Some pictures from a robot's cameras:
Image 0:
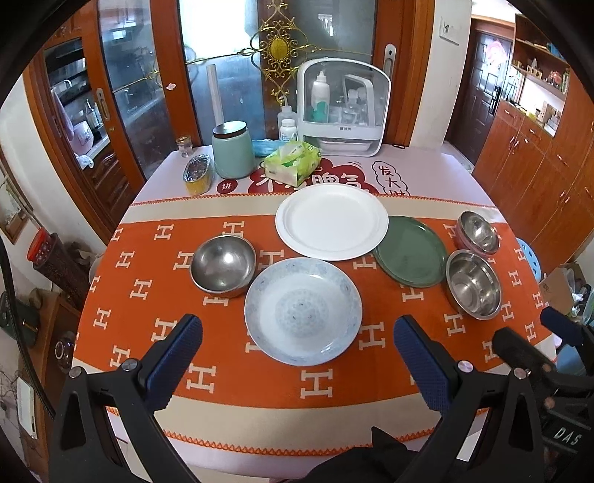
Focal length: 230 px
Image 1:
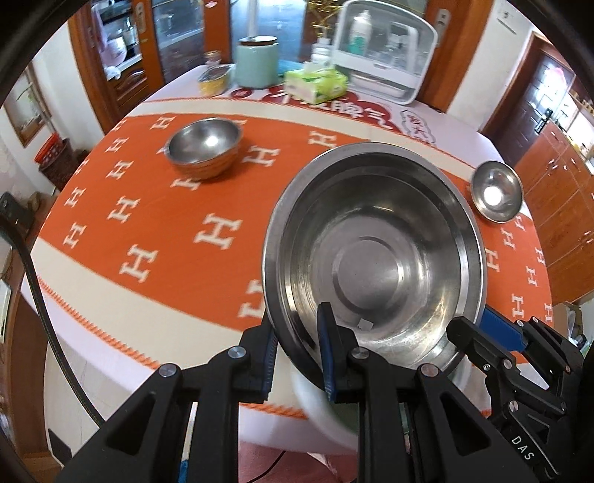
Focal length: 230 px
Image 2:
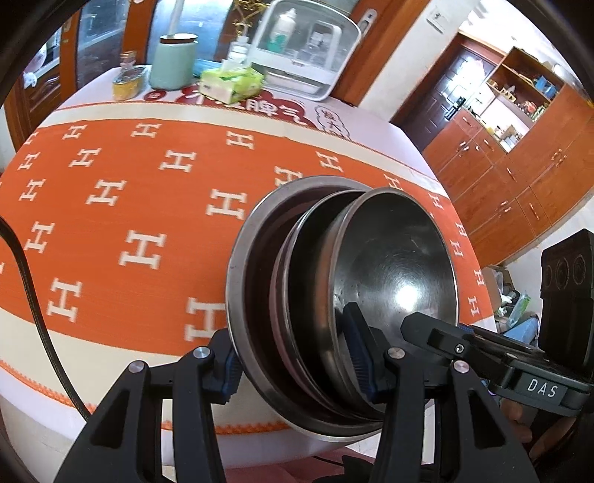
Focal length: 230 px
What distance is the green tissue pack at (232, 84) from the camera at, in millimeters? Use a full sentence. The camera is separated from the green tissue pack at (232, 84) by 363 mm.
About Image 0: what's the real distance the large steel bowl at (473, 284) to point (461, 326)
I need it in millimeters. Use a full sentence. A straight line from the large steel bowl at (473, 284) to point (461, 326) would be 105 mm long.
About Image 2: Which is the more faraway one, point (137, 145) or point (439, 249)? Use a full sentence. Comparing point (439, 249) and point (137, 145), the more distant object is point (137, 145).
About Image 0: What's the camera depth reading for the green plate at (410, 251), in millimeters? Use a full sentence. The camera sees the green plate at (410, 251) at a depth of 421 mm.
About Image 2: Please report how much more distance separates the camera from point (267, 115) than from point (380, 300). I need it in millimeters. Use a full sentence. From the viewpoint, point (267, 115) is farther than point (380, 300) by approximately 288 mm.
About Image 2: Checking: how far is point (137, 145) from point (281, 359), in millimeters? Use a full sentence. The real-world distance between point (137, 145) and point (281, 359) is approximately 367 mm.
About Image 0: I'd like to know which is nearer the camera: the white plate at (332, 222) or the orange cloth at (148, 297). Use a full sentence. Of the white plate at (332, 222) and the orange cloth at (148, 297), the one in front from the camera's view is the orange cloth.
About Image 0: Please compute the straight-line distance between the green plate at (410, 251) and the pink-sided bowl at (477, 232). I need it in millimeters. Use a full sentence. distance from the green plate at (410, 251) to the pink-sided bowl at (477, 232) is roughly 197 mm
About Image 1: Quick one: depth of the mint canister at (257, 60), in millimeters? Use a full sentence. The z-distance from the camera to the mint canister at (257, 60) is 387 mm.
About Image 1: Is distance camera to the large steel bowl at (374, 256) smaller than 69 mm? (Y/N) N
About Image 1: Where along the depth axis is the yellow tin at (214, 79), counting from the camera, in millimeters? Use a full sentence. The camera sees the yellow tin at (214, 79) at a depth of 399 mm.
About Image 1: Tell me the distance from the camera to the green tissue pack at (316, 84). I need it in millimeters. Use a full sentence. From where the picture was taken, the green tissue pack at (316, 84) is about 393 mm away.
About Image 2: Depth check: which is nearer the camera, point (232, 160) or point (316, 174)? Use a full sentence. When point (232, 160) and point (316, 174) are compared by distance to the camera, the closer is point (232, 160).
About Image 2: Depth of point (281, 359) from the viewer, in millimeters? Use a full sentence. The camera sees point (281, 359) at a depth of 93 mm.
